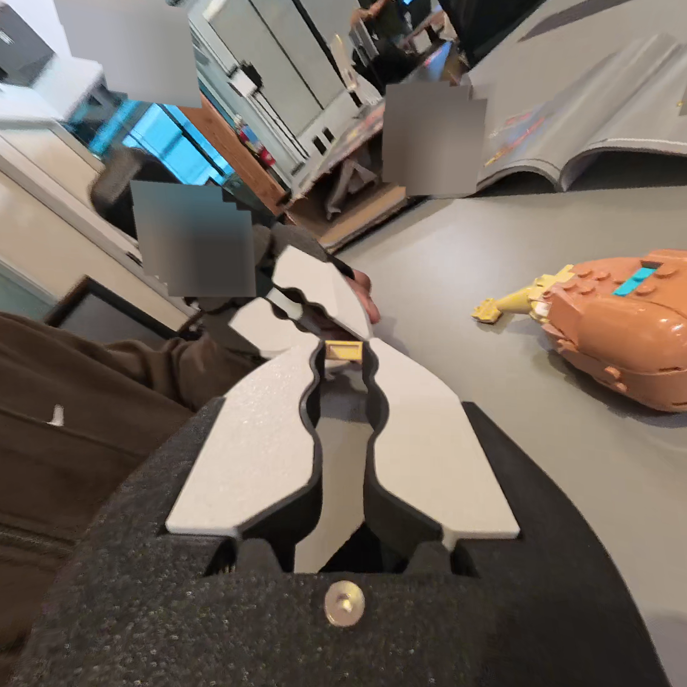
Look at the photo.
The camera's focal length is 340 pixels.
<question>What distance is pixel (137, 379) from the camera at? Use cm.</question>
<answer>Its depth is about 37.2 centimeters.</answer>
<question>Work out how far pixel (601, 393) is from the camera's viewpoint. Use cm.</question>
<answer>It's about 14.7 centimeters away.</answer>
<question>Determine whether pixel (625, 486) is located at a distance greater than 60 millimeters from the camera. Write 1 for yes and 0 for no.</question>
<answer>1</answer>
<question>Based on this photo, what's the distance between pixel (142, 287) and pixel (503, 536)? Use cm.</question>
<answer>About 348.9 centimeters, straight-line.</answer>
